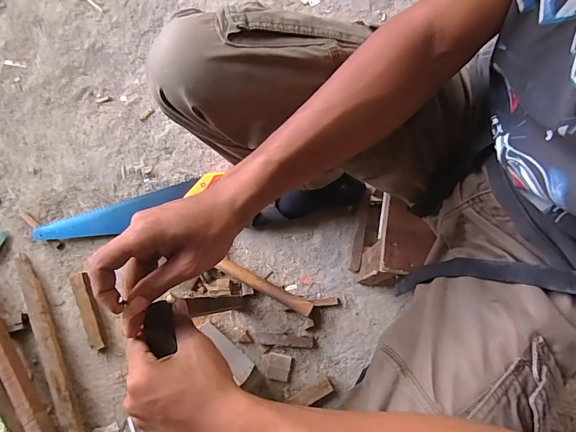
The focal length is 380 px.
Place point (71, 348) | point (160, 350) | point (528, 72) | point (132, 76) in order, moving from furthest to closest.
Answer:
point (132, 76), point (71, 348), point (160, 350), point (528, 72)

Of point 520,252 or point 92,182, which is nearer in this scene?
point 520,252

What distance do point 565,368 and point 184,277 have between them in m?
0.365

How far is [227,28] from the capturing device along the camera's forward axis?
1.140ft

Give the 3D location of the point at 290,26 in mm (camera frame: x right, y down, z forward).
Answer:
(2, -181, 363)

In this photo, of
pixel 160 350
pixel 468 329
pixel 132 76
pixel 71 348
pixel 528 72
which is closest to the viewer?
pixel 528 72

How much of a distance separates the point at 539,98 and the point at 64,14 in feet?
3.306

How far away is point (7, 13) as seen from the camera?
0.894 m

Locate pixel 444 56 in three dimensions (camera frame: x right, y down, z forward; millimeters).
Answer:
(139, -141, 337)

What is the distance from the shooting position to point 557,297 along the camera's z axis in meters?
0.383

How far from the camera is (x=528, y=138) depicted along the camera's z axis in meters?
0.338

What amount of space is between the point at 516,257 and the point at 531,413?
15.2 cm

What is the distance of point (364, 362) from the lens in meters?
0.722

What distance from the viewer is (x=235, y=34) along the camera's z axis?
1.146 ft

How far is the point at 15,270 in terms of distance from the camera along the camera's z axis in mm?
769

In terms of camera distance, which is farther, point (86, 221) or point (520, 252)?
point (86, 221)

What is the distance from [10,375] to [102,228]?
11.81 inches

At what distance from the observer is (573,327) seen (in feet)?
1.201

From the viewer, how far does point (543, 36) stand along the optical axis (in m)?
0.272

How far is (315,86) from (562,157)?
221 mm

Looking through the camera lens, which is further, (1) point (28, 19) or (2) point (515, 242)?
(1) point (28, 19)

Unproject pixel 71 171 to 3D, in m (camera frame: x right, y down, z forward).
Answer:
(-0.465, -0.096, 0.810)

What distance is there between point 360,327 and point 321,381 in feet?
0.409
